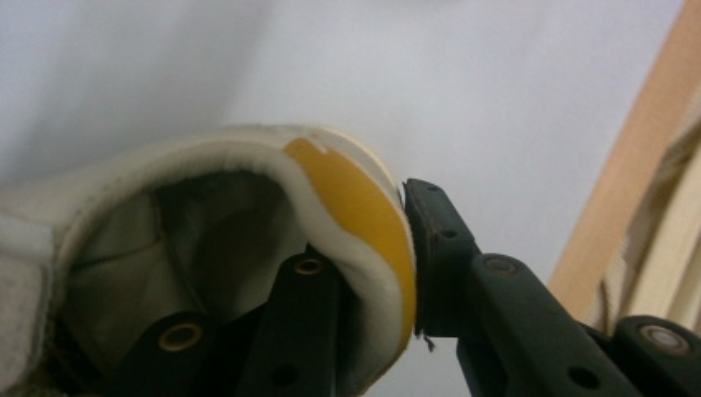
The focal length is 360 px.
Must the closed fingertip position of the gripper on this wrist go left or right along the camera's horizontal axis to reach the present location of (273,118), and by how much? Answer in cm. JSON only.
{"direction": "left", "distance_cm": 3.5}

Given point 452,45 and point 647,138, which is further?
point 647,138

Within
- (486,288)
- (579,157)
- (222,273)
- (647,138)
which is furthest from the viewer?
(647,138)

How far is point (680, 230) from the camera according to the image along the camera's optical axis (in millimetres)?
187

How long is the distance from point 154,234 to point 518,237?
120mm

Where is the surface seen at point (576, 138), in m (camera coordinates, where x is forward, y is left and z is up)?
(0.131, -0.084, 0.022)

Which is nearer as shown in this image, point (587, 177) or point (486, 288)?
point (486, 288)

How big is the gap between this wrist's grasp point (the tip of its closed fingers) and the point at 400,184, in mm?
17

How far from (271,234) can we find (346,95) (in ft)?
0.168

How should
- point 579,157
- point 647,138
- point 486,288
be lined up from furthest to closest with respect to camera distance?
point 647,138 → point 579,157 → point 486,288

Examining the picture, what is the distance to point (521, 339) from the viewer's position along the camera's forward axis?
2.06 inches

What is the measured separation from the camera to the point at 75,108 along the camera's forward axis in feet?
0.354

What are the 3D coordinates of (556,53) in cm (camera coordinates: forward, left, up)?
(12.7, -7.4, 5.1)

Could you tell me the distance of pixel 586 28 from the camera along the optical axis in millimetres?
127

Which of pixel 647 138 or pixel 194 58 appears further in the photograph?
pixel 647 138

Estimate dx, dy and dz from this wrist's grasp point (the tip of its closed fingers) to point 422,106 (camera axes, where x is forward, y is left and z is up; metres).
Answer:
(0.010, -0.014, 0.038)

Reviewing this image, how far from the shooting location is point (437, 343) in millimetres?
135

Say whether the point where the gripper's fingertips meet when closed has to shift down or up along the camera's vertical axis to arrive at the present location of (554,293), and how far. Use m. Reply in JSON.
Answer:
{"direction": "down", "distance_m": 0.036}

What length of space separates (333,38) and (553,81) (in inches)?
3.15

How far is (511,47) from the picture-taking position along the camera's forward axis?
0.124 metres

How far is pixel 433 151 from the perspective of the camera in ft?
0.407

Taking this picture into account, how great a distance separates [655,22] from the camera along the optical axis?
0.430 feet

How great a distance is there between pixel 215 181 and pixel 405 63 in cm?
7.2

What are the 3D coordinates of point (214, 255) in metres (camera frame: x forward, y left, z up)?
(0.104, 0.039, -0.017)

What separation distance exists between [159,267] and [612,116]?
16.0 cm

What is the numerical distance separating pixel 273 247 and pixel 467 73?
0.087m

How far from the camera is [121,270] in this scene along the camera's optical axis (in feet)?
0.288
